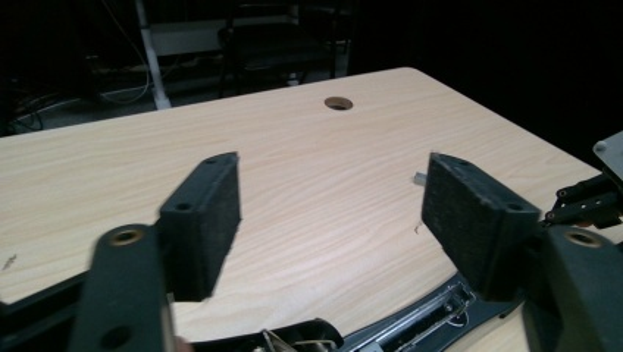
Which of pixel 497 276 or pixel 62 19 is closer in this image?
pixel 497 276

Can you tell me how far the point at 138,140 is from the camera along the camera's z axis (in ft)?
1.395

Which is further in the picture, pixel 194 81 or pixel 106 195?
pixel 194 81

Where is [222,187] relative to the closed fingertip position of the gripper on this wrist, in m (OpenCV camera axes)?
(-0.034, 0.001, -0.025)

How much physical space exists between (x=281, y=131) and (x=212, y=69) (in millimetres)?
1771

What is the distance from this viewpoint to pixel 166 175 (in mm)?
378

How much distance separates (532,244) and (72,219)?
15.08 inches

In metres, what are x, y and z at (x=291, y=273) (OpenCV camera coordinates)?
(-0.018, 0.090, 0.295)

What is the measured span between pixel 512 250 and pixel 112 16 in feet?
6.744

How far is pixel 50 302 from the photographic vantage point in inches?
2.53

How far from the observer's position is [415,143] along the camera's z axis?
474 millimetres

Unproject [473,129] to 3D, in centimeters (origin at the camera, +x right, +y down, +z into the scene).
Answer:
(26.4, -7.5, 51.7)

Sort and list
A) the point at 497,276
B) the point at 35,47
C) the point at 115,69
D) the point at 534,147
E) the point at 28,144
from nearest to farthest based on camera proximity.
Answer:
1. the point at 497,276
2. the point at 28,144
3. the point at 534,147
4. the point at 35,47
5. the point at 115,69

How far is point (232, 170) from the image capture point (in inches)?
3.76

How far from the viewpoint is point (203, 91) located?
5.921ft

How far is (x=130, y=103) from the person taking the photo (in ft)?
5.453

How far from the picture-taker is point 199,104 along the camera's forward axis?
1.657ft

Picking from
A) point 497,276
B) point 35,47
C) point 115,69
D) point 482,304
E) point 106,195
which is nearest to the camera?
point 497,276

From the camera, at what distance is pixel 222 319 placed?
25.8 centimetres

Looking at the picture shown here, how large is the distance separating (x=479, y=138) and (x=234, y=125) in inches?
14.90

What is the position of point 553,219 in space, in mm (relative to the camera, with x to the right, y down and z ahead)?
(215, 39, 282)

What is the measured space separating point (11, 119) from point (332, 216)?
1.749 meters

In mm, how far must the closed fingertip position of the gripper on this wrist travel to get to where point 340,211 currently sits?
250

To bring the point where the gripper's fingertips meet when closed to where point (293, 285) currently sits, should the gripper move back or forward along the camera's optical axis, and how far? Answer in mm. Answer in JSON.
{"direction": "forward", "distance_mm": 175}

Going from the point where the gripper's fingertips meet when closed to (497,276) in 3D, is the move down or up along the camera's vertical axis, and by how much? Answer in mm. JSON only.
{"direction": "down", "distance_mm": 22}

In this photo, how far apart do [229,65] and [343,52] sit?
0.684m

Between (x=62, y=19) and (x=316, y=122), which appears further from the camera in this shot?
(x=62, y=19)
